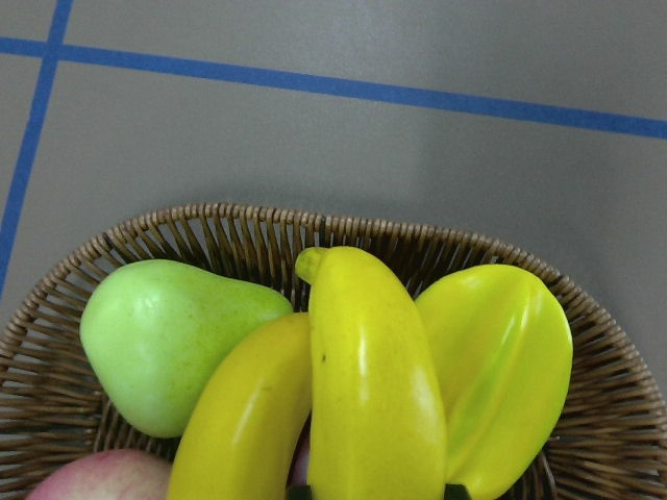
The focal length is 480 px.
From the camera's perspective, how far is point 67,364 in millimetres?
243

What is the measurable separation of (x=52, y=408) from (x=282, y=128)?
19.2 cm

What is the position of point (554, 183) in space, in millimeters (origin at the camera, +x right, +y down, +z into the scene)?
(125, -36, 271)

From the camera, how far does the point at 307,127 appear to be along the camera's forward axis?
0.283 metres

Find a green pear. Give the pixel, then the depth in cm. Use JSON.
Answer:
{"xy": [168, 333], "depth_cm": 19.2}

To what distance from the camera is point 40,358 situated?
9.42 inches

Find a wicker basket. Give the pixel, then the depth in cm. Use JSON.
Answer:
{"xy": [241, 223], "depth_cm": 22.5}

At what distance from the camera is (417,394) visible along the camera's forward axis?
0.130 meters

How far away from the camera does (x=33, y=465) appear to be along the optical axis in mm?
229

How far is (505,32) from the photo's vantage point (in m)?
0.283

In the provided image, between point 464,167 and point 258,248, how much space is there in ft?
0.415

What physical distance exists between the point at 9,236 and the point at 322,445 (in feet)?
0.827

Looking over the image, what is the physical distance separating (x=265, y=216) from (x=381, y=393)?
0.382ft

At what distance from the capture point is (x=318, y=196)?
277 mm

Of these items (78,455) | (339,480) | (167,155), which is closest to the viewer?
(339,480)

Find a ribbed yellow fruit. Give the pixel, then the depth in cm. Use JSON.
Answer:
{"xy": [500, 365], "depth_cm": 16.1}

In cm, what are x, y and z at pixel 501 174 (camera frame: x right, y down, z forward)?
(9.5, -4.2, 27.3)

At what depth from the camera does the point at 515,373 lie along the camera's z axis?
16.3 cm

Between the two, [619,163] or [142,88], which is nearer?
[619,163]

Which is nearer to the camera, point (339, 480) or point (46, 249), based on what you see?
point (339, 480)
